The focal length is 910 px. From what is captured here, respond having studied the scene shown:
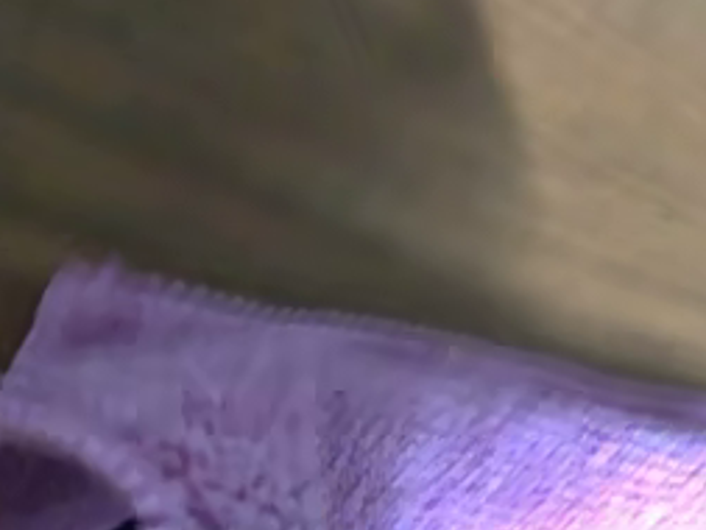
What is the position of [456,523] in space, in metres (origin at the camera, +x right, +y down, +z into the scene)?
(0.016, 0.038, 0.136)

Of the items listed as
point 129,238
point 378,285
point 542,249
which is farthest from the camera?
point 542,249

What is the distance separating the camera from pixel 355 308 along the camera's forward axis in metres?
0.145

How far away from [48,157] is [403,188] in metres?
0.055

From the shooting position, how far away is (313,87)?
5.38 inches

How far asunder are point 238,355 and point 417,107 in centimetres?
5.3

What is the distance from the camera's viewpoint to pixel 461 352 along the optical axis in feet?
0.507

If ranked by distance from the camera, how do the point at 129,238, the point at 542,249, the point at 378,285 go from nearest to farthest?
the point at 129,238
the point at 378,285
the point at 542,249

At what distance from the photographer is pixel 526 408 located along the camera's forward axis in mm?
144

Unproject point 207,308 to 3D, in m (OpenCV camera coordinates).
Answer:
(-0.019, 0.006, 0.129)

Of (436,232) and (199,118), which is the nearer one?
(199,118)

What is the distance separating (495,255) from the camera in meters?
0.162

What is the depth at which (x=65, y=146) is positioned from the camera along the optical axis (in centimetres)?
11.7

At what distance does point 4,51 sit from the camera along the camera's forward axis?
112 millimetres

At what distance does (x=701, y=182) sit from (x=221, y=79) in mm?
122

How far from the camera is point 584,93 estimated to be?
17.2 centimetres

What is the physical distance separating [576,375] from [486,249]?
0.037 m

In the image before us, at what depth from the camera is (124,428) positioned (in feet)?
0.324

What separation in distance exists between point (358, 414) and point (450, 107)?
5.6 centimetres

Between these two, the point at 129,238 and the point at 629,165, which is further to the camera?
the point at 629,165

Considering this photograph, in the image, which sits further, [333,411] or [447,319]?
[447,319]

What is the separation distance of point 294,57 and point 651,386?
0.112 meters

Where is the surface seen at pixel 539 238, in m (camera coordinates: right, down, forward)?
(0.036, -0.005, 0.168)
